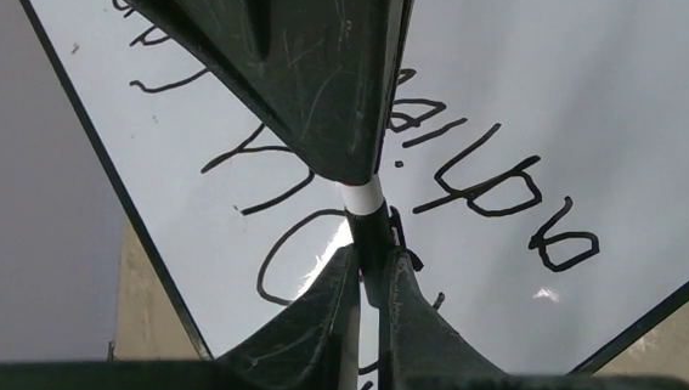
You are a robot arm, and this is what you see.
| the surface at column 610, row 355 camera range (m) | 0.195 |
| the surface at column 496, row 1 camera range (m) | 0.243 |
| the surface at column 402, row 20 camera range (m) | 0.090 |
